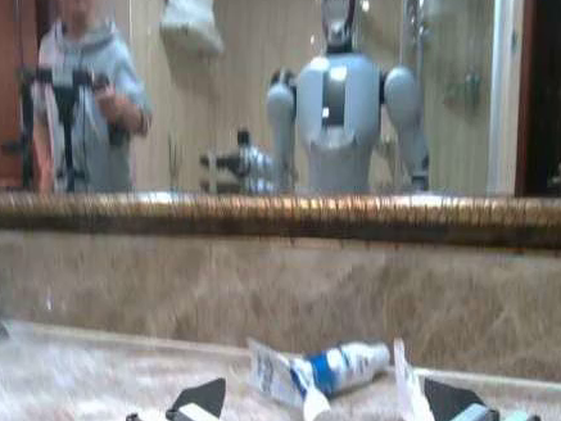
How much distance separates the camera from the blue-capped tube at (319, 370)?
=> I'd estimate 18.8 in.
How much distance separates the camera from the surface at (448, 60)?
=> I'd estimate 96.9 in.
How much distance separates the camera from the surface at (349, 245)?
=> I'd estimate 22.7 in.
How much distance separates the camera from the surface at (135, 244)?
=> I'd estimate 26.8 in.
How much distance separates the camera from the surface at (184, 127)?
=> I'd estimate 110.9 in.
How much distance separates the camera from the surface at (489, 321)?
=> I'd estimate 20.6 in.
